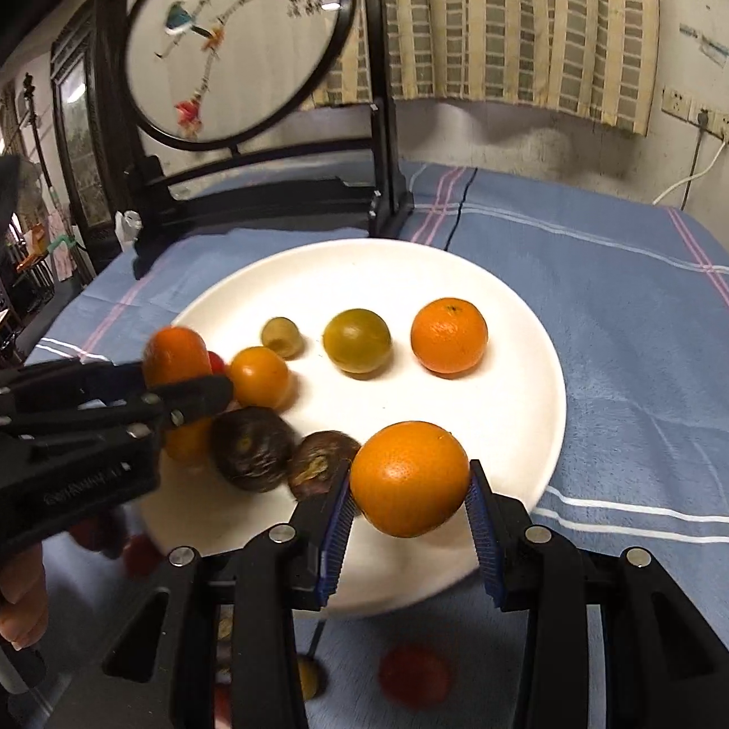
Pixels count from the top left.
Any idea how wide the orange at column 410, row 476 is? Round it. Answer in a sentence.

The estimated width of the orange at column 410, row 476 is 0.04 m.

camera to the white plate distance pls
Round it. Answer in a sentence.

From where the picture was taken, the white plate is about 0.18 m away.

Please tell me the depth of the red tomato at column 414, row 677 as seen from the camera. Round it. Answer in a sentence.

As far as I can tell, the red tomato at column 414, row 677 is 0.09 m from the camera.

Find the distance between the dark purple fruit at column 252, row 444 and the camera. Round it. Answer in a sentence.

The distance between the lens and the dark purple fruit at column 252, row 444 is 0.15 m.

